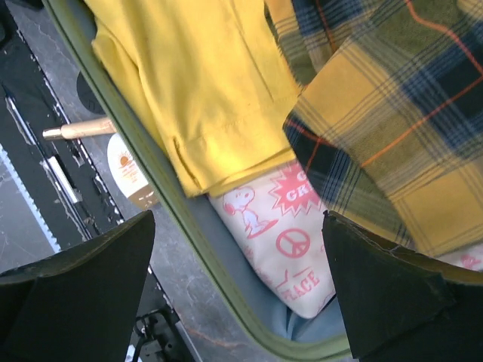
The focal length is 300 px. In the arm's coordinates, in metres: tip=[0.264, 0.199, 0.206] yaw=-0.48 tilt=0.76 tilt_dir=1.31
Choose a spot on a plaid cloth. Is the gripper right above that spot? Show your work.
Plaid cloth: at (383, 127)
Going straight down, the gripper lands at: (266, 179)
Gap right in the image ≈ 0.080 m
Gap up in the image ≈ 0.045 m
Image right, in the arm's axes = (cos(yaw), sin(yaw)) = (cos(-0.48), sin(-0.48)) = (0.887, -0.462)
Image up, in the arm's axes = (-sin(yaw), cos(yaw)) = (0.462, 0.887)
Move = gap right × image right + gap up × image up = 0.080 × (0.887, -0.462) + 0.045 × (0.462, 0.887) = (0.092, 0.003) m
Target = tip + move = (0.264, 0.199) + (0.092, 0.003) = (0.356, 0.202) m
Length of the move = √(0.092² + 0.003²) = 0.092 m
Lined up (within 0.02 m)? 0.092 ≥ 0.02, so no
